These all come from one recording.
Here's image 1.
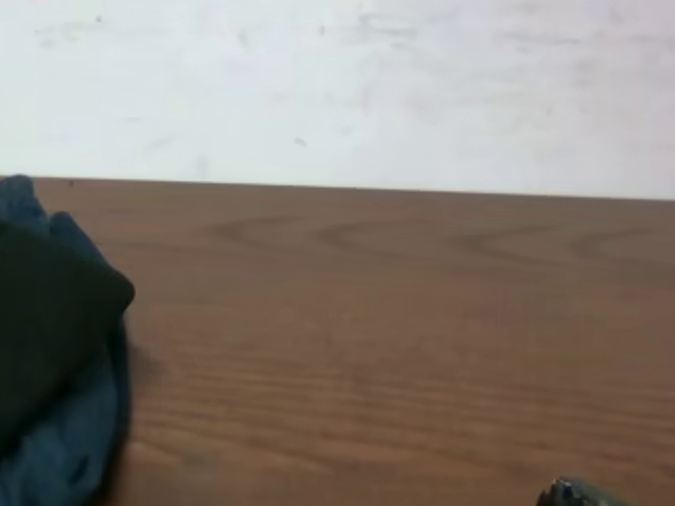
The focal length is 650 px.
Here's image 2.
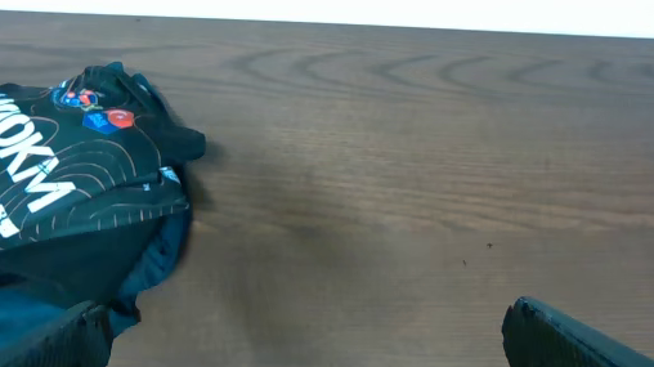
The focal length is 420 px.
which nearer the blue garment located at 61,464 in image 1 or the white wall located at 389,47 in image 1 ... the blue garment
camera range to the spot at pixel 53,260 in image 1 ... 277 millimetres
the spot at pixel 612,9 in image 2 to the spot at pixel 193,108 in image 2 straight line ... 644 millimetres
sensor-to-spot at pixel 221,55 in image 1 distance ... 564 millimetres
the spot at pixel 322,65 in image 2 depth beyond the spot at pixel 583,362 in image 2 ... 512 millimetres
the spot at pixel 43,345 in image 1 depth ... 247 millimetres
